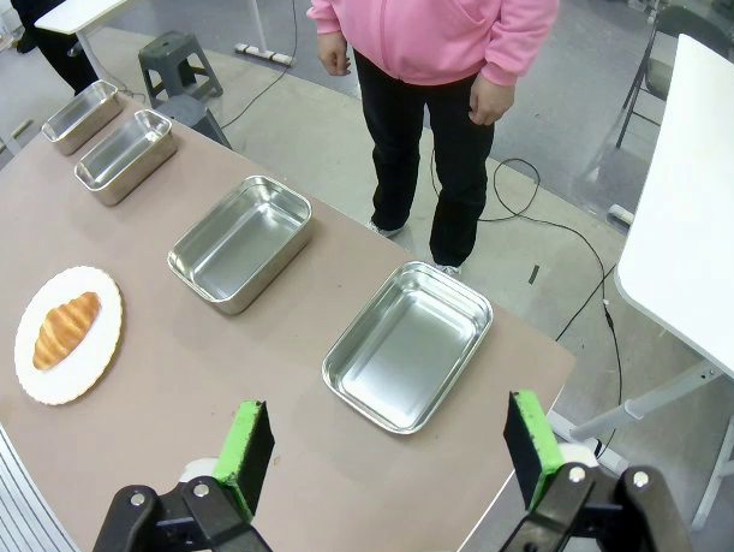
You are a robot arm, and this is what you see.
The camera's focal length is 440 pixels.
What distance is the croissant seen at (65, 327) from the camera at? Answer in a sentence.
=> It's about 0.51 metres away.
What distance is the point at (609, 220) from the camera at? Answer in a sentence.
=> It's about 1.70 metres away.
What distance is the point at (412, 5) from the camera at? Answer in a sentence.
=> It's about 0.64 metres away.
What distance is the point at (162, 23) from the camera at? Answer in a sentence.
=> It's about 2.94 metres away.
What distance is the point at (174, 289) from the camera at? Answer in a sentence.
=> It's about 0.57 metres away.
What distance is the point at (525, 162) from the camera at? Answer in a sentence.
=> It's about 1.88 metres away.
